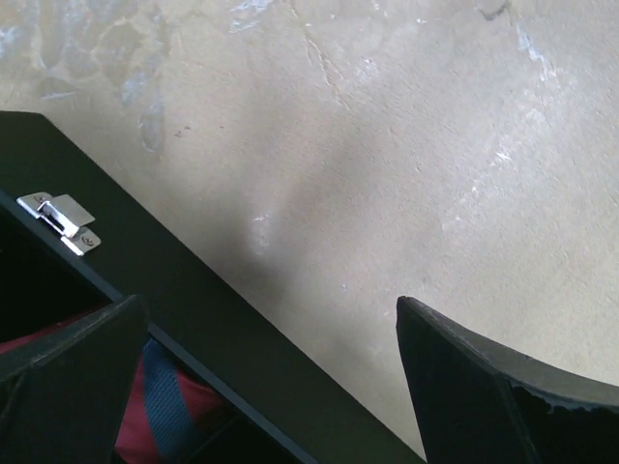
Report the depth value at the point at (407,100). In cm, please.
The depth is 21.0cm.
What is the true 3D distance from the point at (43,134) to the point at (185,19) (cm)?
Estimated: 9.0cm.
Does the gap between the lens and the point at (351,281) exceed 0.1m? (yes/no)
yes
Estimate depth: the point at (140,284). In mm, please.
That's 170mm.
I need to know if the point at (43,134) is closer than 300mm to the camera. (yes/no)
yes
